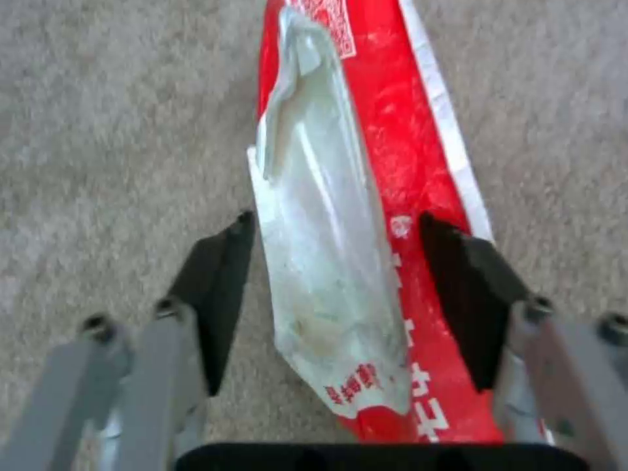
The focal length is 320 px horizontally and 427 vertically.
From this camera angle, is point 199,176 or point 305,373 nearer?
point 305,373

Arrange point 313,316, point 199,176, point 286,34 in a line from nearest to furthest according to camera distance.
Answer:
1. point 286,34
2. point 313,316
3. point 199,176

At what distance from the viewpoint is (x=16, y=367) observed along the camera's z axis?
0.141 meters

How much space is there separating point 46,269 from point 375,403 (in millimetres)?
152

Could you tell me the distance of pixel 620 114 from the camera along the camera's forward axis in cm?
14.0

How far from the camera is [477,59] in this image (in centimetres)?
14.5

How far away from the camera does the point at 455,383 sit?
0.118m

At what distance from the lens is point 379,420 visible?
0.110 m

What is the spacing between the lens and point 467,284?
0.314 feet

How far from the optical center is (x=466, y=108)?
0.143 meters

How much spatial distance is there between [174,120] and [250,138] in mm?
37

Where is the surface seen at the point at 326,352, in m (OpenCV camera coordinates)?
(0.004, 0.034, 0.122)

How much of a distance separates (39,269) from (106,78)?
0.074 metres

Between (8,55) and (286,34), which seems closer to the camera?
(286,34)

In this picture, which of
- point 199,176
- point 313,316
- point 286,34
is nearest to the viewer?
point 286,34

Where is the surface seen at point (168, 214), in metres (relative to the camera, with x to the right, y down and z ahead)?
(-0.067, -0.007, 0.144)

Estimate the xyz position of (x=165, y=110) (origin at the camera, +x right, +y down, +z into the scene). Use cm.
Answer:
(-7.1, -4.4, 14.9)

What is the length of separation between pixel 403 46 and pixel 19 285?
19.2 centimetres

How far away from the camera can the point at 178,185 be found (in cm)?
14.5

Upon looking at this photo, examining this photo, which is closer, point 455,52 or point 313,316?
point 313,316

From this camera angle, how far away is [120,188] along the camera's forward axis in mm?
146

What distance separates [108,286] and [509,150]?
186mm

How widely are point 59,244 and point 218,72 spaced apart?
0.312ft
